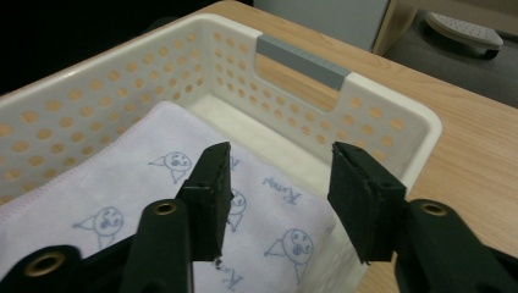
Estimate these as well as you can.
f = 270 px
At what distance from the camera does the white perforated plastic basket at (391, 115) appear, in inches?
About 6.6 inches.
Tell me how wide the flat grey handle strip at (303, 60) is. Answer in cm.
About 1.5 centimetres.
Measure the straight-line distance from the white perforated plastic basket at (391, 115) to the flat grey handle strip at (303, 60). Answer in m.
About 0.071 metres.
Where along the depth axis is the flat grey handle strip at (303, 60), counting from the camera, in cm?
About 19.3 centimetres.
